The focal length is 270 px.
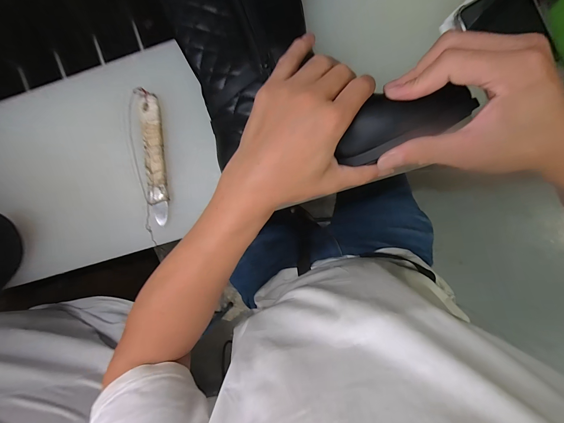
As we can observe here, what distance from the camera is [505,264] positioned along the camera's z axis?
1061mm

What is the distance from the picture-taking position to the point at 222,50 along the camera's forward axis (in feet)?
0.938

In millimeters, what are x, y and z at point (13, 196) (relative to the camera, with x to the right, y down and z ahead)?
(-363, -21, 359)

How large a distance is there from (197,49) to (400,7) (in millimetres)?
280

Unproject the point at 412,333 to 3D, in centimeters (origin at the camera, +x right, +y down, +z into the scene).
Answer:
(11.4, 10.7, 23.2)

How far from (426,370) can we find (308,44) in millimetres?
302

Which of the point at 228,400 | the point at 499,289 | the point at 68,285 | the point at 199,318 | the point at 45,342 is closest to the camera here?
the point at 228,400

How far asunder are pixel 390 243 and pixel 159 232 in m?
0.413

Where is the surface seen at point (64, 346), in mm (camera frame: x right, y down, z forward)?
(-329, 204, 403)

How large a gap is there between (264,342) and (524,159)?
0.298 meters

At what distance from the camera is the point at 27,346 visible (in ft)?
1.173

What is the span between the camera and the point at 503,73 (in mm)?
180

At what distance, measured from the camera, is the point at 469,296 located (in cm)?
118.2

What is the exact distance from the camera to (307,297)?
1.131 feet

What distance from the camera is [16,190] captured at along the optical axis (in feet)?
1.203

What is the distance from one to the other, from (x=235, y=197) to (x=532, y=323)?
4.367 ft

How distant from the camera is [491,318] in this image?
113.4 centimetres

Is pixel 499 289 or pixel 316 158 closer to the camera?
pixel 316 158

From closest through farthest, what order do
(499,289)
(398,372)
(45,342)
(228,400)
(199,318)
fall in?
(398,372) < (228,400) < (199,318) < (45,342) < (499,289)

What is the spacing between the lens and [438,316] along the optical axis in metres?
0.247

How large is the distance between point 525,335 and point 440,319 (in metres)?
1.185

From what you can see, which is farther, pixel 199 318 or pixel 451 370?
pixel 199 318

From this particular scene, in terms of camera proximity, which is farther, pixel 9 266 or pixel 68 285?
pixel 68 285
